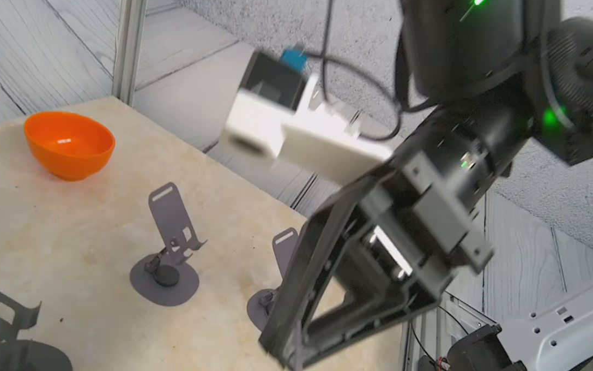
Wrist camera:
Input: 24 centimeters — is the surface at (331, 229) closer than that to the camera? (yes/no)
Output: yes
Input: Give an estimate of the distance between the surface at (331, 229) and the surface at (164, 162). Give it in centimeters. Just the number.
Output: 56.5
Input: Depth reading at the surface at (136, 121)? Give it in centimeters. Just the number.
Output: 73.6
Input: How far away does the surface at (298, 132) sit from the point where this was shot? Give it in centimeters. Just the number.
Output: 18.5
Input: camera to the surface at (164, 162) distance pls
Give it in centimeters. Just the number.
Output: 66.6
